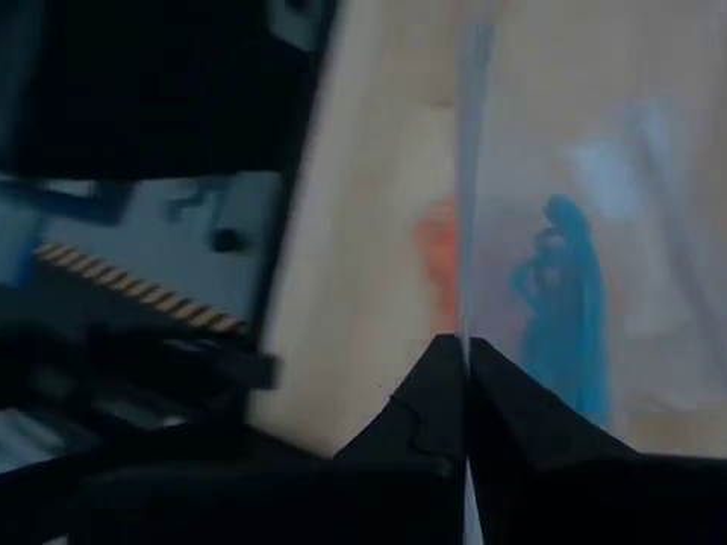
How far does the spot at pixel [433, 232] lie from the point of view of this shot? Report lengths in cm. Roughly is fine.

31 centimeters

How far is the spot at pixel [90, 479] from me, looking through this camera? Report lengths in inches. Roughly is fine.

11 inches

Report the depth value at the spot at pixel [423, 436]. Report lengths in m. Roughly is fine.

0.06 meters

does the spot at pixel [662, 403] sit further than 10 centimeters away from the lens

Yes

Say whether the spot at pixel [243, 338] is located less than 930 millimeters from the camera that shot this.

Yes

